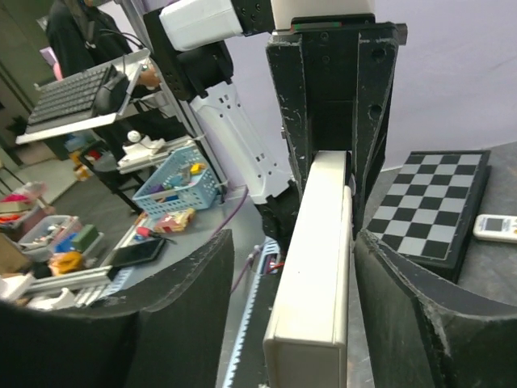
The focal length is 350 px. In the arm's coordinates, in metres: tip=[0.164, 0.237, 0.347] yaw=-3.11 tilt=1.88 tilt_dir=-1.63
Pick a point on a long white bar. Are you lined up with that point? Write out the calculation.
Long white bar: at (305, 339)
Going straight down, the gripper lands at: (294, 234)
Gap right in the image: about 0.005 m
Gap up in the image: about -0.054 m
Image right, in the arm's axes = (cos(yaw), sin(yaw)) = (cos(-3.11), sin(-3.11)) = (-1.000, -0.032)
Image up, in the arm's axes = (-sin(yaw), cos(yaw)) = (0.032, -1.000)
Move = gap right * image right + gap up * image up = 0.005 * (-1.000, -0.032) + (-0.054) * (0.032, -1.000) = (-0.007, 0.054) m
New position = tip + move = (0.164, 0.237) + (-0.007, 0.054) = (0.157, 0.291) m
Distance to move = sqrt((-0.007)^2 + 0.054^2) = 0.054 m
Lined up (within 0.02 m)? 0.054 >= 0.02, so no
